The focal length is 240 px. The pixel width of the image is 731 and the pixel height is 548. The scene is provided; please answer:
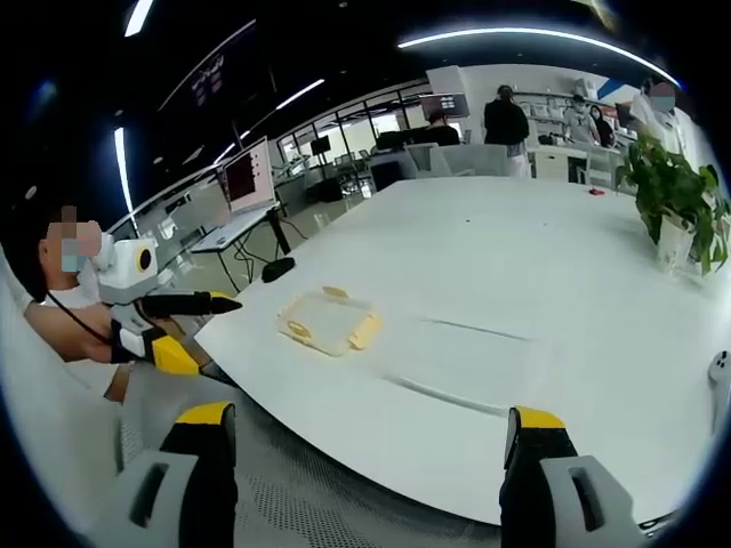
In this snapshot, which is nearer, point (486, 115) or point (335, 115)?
point (486, 115)

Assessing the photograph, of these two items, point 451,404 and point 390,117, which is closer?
point 451,404

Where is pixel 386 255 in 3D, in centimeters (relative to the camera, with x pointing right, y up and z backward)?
(4.4, 8.2, -53.2)

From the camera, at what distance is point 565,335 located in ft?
0.77

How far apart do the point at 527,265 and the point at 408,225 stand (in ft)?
1.16

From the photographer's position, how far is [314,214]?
4215 millimetres

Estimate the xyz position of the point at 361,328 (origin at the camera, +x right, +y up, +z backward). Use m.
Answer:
(-0.008, -0.052, -0.345)

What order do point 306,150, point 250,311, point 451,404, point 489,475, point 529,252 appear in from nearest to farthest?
1. point 489,475
2. point 451,404
3. point 529,252
4. point 250,311
5. point 306,150

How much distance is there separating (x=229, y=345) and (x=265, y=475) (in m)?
0.30

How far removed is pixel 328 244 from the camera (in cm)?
68.4

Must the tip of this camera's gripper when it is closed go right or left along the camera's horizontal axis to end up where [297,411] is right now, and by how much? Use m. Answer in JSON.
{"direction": "left", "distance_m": 0.098}

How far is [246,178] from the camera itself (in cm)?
72.2

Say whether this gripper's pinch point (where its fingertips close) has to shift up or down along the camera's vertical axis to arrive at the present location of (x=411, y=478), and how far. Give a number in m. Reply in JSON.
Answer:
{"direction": "down", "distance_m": 0.118}

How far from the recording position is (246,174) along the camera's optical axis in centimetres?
71.6

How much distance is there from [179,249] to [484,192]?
5833mm

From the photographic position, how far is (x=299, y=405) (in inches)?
10.74

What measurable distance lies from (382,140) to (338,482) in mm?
5369

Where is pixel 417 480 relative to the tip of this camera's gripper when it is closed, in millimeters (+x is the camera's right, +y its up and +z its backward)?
(35, -118, -41)

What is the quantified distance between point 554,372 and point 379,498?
0.23 metres

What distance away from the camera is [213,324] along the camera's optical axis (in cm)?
50.5

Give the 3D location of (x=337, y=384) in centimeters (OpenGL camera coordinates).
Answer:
(-3.7, -11.7, -28.9)

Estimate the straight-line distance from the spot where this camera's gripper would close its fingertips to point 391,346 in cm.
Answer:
19.1

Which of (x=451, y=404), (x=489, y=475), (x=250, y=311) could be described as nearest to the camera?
(x=489, y=475)

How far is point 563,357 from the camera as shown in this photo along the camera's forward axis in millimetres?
211

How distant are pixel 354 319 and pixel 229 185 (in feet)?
2.70

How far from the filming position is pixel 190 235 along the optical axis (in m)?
4.34

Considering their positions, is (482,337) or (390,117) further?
(390,117)
